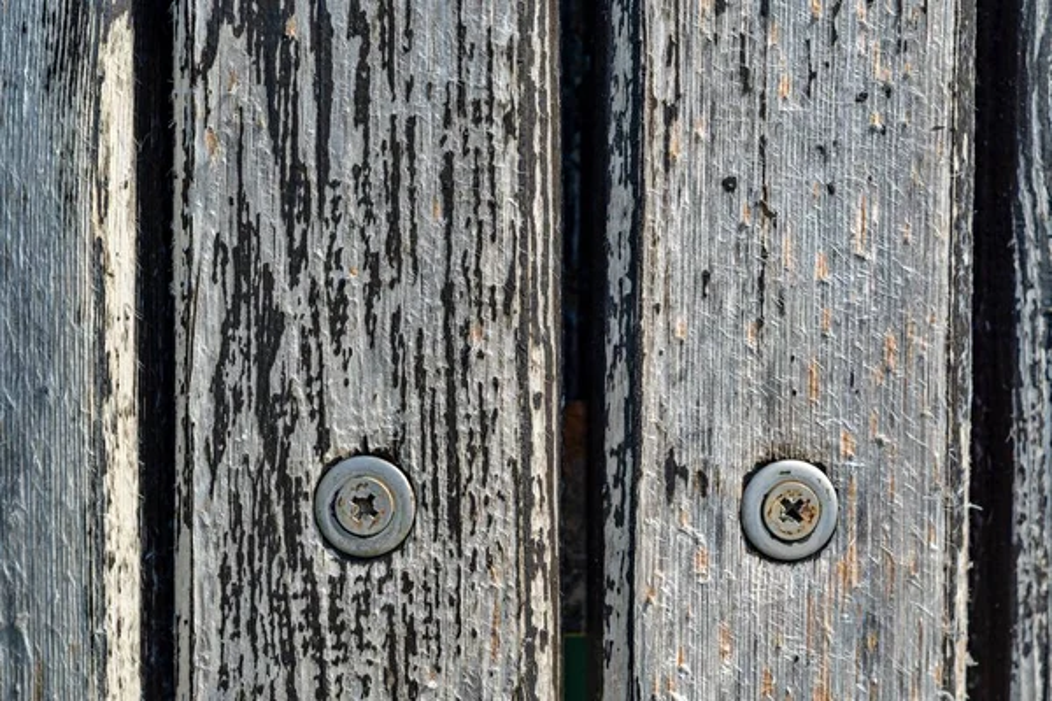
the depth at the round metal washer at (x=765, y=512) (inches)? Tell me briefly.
Its depth is about 12in.
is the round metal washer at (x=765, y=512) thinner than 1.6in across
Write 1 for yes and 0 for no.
1
